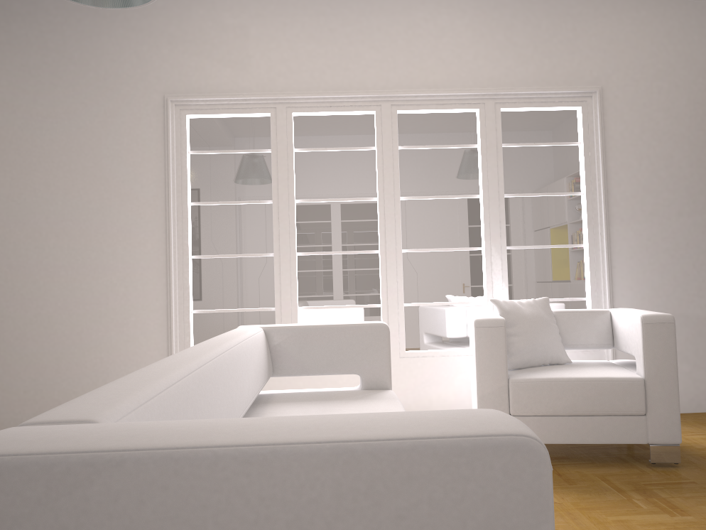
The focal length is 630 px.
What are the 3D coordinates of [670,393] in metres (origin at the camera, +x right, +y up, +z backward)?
(1.74, -0.70, -3.44)

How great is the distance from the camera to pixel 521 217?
485 cm

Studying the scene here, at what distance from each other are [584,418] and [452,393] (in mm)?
1351

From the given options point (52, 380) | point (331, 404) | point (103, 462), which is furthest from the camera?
point (52, 380)

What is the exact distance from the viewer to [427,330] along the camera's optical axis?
15.7ft

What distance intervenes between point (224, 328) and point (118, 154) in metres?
1.53

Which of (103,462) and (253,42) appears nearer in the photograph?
(103,462)

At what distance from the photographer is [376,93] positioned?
4.76 meters

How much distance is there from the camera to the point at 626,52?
4.86 metres

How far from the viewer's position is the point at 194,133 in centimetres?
479

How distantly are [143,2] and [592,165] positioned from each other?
3.52 metres

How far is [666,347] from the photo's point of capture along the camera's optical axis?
136 inches

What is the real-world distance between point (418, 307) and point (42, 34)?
3517mm

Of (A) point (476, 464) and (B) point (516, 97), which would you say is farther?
(B) point (516, 97)

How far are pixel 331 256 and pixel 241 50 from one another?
1711 millimetres

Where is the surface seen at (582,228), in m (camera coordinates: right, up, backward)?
(1.78, 0.28, -4.86)

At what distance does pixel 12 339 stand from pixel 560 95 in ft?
14.8

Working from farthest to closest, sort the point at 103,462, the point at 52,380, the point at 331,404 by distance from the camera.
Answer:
the point at 52,380, the point at 331,404, the point at 103,462

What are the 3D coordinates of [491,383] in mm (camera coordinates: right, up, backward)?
(788, -670, -3579)

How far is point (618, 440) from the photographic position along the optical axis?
348cm

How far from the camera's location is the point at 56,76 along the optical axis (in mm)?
4729

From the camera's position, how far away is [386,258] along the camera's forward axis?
4.76m
